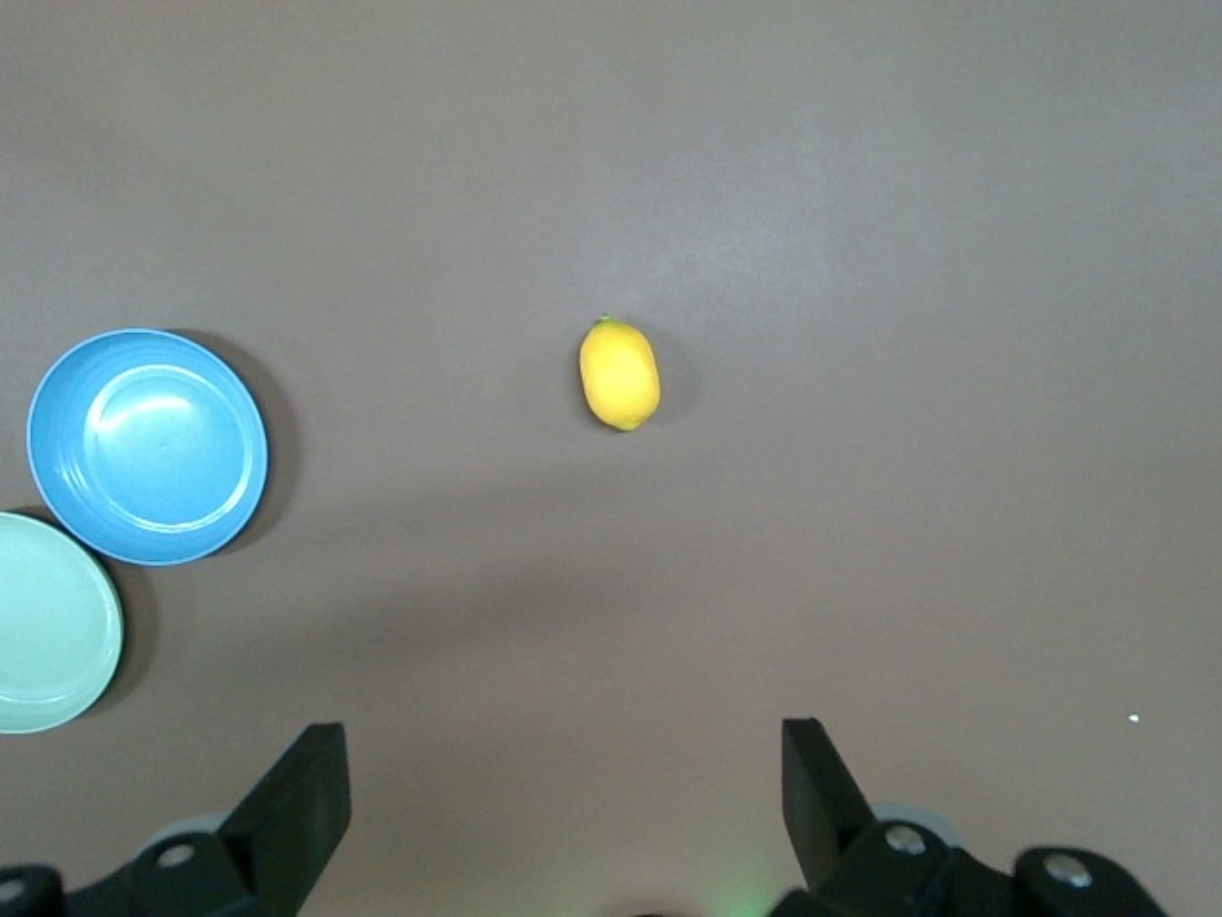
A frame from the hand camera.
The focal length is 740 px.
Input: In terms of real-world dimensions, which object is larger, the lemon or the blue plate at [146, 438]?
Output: The blue plate.
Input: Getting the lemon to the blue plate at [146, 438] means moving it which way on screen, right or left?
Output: Left.
